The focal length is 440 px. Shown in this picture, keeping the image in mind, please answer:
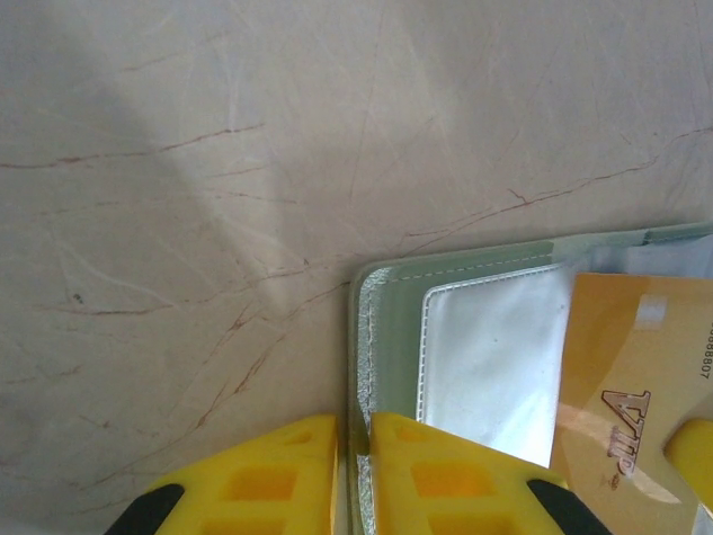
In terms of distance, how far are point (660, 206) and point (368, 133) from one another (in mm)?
116

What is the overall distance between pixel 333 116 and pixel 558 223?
7.2 cm

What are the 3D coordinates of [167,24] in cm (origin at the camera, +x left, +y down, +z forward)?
(2.8, -3.5, 6.4)

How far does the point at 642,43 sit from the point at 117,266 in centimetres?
14.4

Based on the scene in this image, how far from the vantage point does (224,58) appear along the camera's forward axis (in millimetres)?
69

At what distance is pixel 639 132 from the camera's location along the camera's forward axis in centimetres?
13.1

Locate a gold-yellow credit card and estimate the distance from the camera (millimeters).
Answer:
(632,403), 131 millimeters

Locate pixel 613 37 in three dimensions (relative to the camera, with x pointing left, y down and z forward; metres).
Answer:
(-0.068, -0.061, 0.117)

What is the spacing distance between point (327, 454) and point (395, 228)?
0.149ft

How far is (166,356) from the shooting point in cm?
7.2

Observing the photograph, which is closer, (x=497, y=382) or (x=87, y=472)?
(x=87, y=472)

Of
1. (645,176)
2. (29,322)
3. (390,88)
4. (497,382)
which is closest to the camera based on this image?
(29,322)

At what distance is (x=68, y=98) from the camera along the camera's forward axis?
59 mm

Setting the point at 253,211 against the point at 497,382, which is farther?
the point at 497,382

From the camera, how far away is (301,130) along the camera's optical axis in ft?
0.253

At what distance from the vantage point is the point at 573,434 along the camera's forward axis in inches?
5.29

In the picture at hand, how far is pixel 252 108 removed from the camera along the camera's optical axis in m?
0.072

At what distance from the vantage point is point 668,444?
133 millimetres
